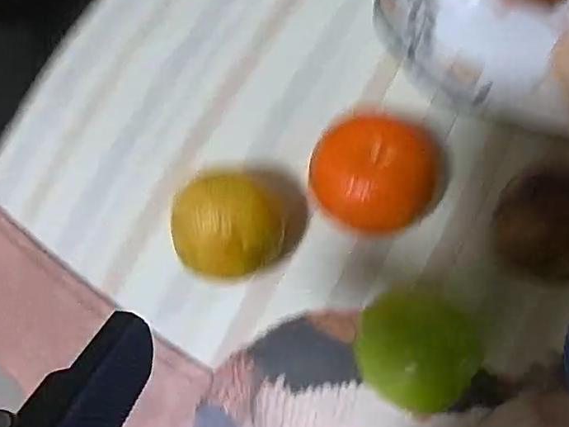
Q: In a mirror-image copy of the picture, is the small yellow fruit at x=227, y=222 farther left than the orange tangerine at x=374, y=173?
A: No
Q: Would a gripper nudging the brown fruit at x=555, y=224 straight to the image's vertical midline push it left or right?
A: Left
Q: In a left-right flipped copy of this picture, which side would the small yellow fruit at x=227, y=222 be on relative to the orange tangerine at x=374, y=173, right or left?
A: Right
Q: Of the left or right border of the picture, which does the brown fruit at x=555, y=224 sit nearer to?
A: Right
